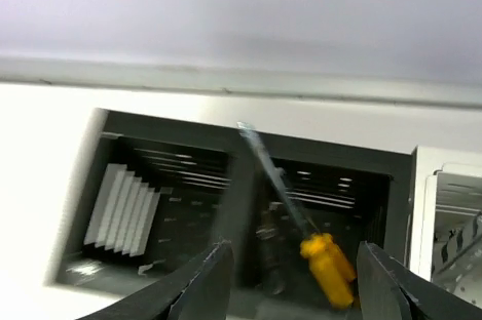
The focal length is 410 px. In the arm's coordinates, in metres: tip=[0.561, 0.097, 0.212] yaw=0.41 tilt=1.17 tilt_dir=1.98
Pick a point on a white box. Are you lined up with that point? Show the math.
White box: pixel (423, 216)
Where the gripper would land, going straight down: (296, 292)
Error right in the image ≈ 0.073 m
Error up in the image ≈ 0.034 m
Image right, in the arm's axes = (cos(yaw), sin(yaw)) = (cos(0.41), sin(0.41)) = (0.917, 0.399)
Image up, in the arm's axes = (-sin(yaw), cos(yaw)) = (-0.399, 0.917)
Move = error right * image right + error up * image up = 0.073 * (0.917, 0.399) + 0.034 * (-0.399, 0.917) = (0.053, 0.060) m
Target = tip + move = (0.561, 0.097) + (0.053, 0.060) = (0.614, 0.157) m
Distance to move = sqrt(0.053^2 + 0.060^2) = 0.080 m
Lined up (within 0.02 m)? 0.080 >= 0.02, so no
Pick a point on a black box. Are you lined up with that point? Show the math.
Black box: pixel (161, 124)
Where the gripper would land, going straight down: (296, 292)
Error right in the image ≈ -0.082 m
Error up in the image ≈ 0.092 m
Image right, in the arm's axes = (cos(yaw), sin(yaw)) = (cos(0.41), sin(0.41)) = (0.917, 0.399)
Image up, in the arm's axes = (-sin(yaw), cos(yaw)) = (-0.399, 0.917)
Move = error right * image right + error up * image up = -0.082 * (0.917, 0.399) + 0.092 * (-0.399, 0.917) = (-0.112, 0.052) m
Target = tip + move = (0.561, 0.097) + (-0.112, 0.052) = (0.449, 0.149) m
Distance to move = sqrt((-0.112)^2 + 0.052^2) = 0.123 m
Lined up (within 0.02 m)? 0.123 >= 0.02, so no
